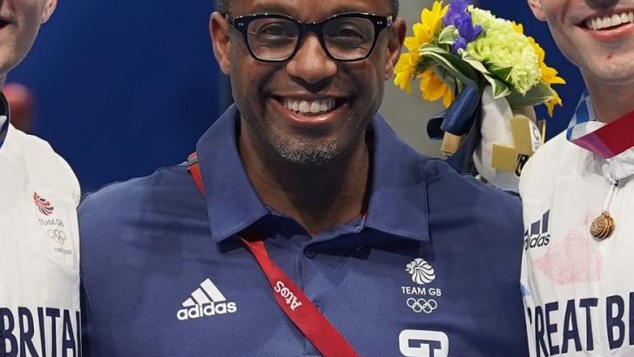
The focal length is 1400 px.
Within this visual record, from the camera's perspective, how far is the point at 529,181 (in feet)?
11.3

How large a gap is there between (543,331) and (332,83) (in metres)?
0.76

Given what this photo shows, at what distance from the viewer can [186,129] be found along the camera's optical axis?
7.44 meters

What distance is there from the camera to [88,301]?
3.35 m

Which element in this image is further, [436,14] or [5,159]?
[436,14]

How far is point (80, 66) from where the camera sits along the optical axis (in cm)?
727

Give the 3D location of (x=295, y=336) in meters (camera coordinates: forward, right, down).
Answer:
(3.25, -0.05, 0.37)

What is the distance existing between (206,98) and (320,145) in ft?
13.5

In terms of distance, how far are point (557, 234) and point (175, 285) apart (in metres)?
0.90

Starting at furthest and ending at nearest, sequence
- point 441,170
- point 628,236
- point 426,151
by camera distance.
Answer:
point 426,151, point 441,170, point 628,236

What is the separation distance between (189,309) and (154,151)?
4.19 metres

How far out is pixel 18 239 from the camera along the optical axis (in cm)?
311

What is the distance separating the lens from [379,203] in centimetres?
341

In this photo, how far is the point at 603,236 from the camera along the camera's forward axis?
121 inches

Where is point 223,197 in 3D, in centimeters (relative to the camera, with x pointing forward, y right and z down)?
(341, -23, 5)

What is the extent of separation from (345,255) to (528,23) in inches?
147

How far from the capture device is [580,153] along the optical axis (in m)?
3.30

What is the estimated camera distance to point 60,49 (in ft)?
23.7

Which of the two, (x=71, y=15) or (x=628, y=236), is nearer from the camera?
(x=628, y=236)

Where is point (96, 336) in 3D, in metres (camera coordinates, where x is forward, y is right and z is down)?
(3.34, -0.53, 0.38)

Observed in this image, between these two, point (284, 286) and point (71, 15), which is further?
point (71, 15)

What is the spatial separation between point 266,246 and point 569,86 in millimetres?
3878

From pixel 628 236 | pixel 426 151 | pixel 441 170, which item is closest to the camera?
pixel 628 236
